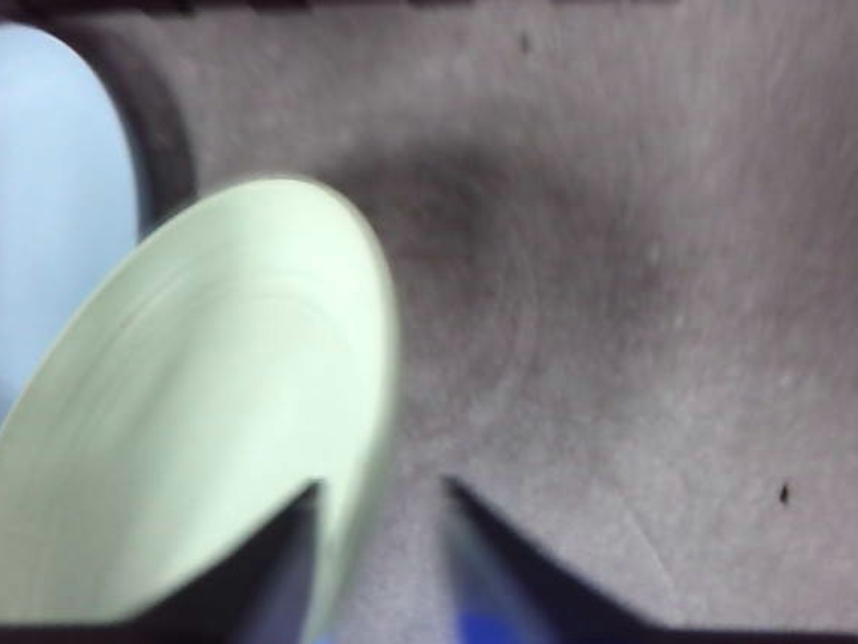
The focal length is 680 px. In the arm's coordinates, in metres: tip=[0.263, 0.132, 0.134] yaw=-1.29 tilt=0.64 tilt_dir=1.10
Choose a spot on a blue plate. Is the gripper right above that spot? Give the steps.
Blue plate: pixel (8, 211)
Spot straight below the gripper: (563, 468)
Error right in the image ≈ -0.295 m
Error up in the image ≈ 0.121 m
Image right, in the arm's axes = (cos(yaw), sin(yaw)) = (cos(-1.29), sin(-1.29)) = (0.277, -0.961)
Image up, in the arm's axes = (-sin(yaw), cos(yaw)) = (0.961, 0.277)
Move = error right * image right + error up * image up = -0.295 * (0.277, -0.961) + 0.121 * (0.961, 0.277) = (0.035, 0.317) m
New position = tip + move = (0.263, 0.132) + (0.035, 0.317) = (0.298, 0.449) m
Length of the move = sqrt(0.035^2 + 0.317^2) = 0.319 m
Lined up (within 0.02 m)? 0.319 >= 0.02, so no
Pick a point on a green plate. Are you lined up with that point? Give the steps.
Green plate: pixel (190, 426)
Spot straight below the gripper: (563, 468)
Error right in the image ≈ -0.107 m
Error up in the image ≈ 0.013 m
Image right, in the arm's axes = (cos(yaw), sin(yaw)) = (cos(-1.29), sin(-1.29)) = (0.277, -0.961)
Image up, in the arm's axes = (-sin(yaw), cos(yaw)) = (0.961, 0.277)
Move = error right * image right + error up * image up = -0.107 * (0.277, -0.961) + 0.013 * (0.961, 0.277) = (-0.017, 0.106) m
New position = tip + move = (0.263, 0.132) + (-0.017, 0.106) = (0.246, 0.238) m
Length of the move = sqrt((-0.017)^2 + 0.106^2) = 0.107 m
Lined up (within 0.02 m)? 0.107 >= 0.02, so no
